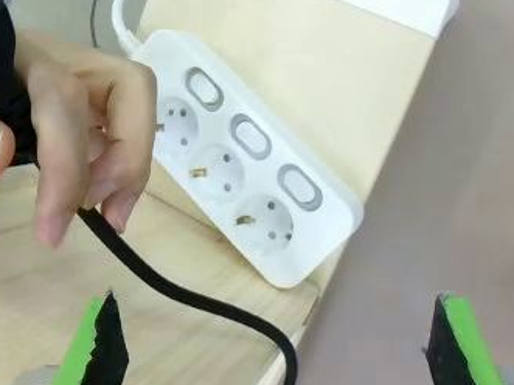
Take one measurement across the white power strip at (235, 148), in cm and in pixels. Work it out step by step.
Real size ≈ 7.6 cm
Edges: (189, 194), (272, 112)
Apparent size = √((272 - 189)² + (194 - 112)²) = 117 px
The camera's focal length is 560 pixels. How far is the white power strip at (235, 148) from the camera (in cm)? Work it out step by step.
Distance from the camera = focal length × real size / apparent size = 560 × 7.6 / 117 = 36.4 cm
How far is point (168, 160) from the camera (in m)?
0.364
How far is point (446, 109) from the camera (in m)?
0.381
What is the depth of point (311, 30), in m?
0.358
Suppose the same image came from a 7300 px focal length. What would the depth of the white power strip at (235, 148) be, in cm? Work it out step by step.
Distance from the camera = focal length × real size / apparent size = 7300 × 7.6 / 117 = 474.2 cm
